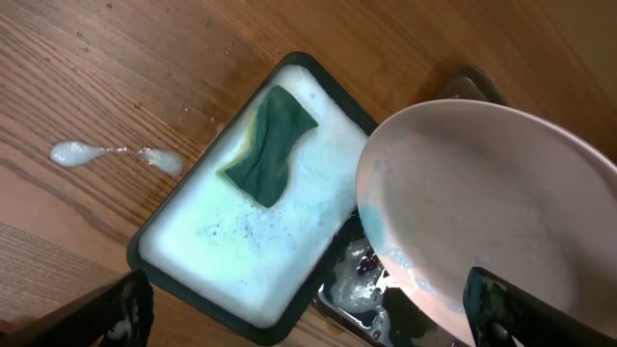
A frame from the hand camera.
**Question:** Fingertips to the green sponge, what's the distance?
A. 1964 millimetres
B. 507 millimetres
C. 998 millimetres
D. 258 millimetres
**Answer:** D.

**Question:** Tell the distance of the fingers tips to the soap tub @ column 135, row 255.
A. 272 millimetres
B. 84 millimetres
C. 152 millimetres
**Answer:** A.

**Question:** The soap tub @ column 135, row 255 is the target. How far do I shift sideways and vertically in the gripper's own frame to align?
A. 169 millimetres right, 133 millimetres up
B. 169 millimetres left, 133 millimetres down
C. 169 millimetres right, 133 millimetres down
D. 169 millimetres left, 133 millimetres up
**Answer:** B.

